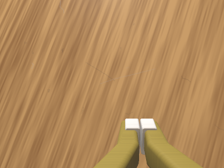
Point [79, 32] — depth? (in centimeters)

It's about 16.1 centimeters away.

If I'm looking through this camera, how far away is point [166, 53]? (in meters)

Point [166, 53] sits about 0.146 meters away.

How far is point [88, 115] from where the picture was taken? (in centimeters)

The depth is 14.7 centimeters.

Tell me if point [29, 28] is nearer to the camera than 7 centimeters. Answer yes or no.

No

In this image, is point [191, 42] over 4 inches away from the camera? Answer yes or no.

Yes

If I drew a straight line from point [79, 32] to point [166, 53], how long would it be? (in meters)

Close to 0.068 meters.

